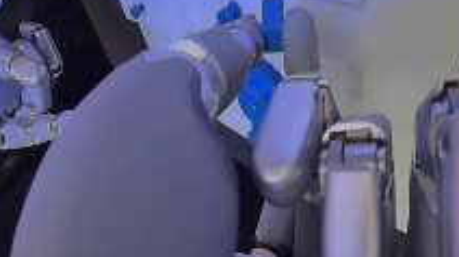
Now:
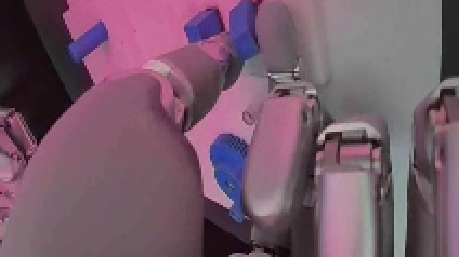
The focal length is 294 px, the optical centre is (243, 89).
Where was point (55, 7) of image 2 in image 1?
out of view
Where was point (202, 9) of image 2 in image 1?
out of view
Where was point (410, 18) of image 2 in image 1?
out of view
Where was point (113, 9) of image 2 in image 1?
out of view
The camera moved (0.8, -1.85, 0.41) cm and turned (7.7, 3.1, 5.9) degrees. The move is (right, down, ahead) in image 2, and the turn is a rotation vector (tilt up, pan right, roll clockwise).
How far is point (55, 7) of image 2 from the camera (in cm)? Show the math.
Same point in image 1: out of view, so can't triangulate
Estimated depth ≈ 38.3 cm
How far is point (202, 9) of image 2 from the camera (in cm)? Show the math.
Same point in image 1: out of view, so can't triangulate
Estimated depth ≈ 16.9 cm
